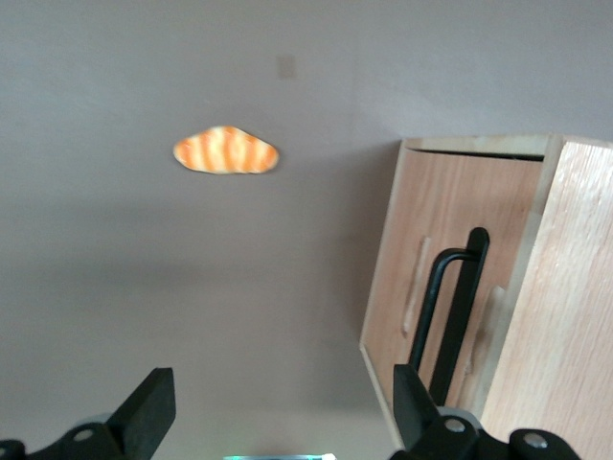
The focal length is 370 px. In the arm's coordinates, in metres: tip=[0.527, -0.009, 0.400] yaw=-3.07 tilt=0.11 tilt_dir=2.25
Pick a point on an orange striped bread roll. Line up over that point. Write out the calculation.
Orange striped bread roll: at (224, 149)
Where the gripper would land: (282, 202)
Error right in the image ≈ -0.075 m
Error up in the image ≈ 0.080 m
Image right, in the arm's axes = (cos(yaw), sin(yaw)) = (cos(-3.07), sin(-3.07)) = (-0.997, -0.072)
Image up, in the arm's axes = (-sin(yaw), cos(yaw)) = (0.072, -0.997)
Move = error right × image right + error up × image up = -0.075 × (-0.997, -0.072) + 0.080 × (0.072, -0.997) = (0.081, -0.074) m
Target = tip + move = (0.527, -0.009) + (0.081, -0.074) = (0.608, -0.083) m
Distance to move = √(0.081² + (-0.074)²) = 0.110 m
Already lined up (within 0.02 m)? 0.110 ≥ 0.02, so no
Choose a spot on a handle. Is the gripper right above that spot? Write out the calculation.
Handle: at (473, 256)
Where the gripper would land: (282, 202)
Error right in the image ≈ 0.157 m
Error up in the image ≈ -0.003 m
Image right, in the arm's axes = (cos(yaw), sin(yaw)) = (cos(-3.07), sin(-3.07)) = (-0.997, -0.072)
Image up, in the arm's axes = (-sin(yaw), cos(yaw)) = (0.072, -0.997)
Move = error right × image right + error up × image up = 0.157 × (-0.997, -0.072) + (-0.003) × (0.072, -0.997) = (-0.157, -0.008) m
Target = tip + move = (0.527, -0.009) + (-0.157, -0.008) = (0.370, -0.017) m
Distance to move = √((-0.157)² + (-0.008)²) = 0.157 m
Lined up (within 0.02 m)? 0.157 ≥ 0.02, so no
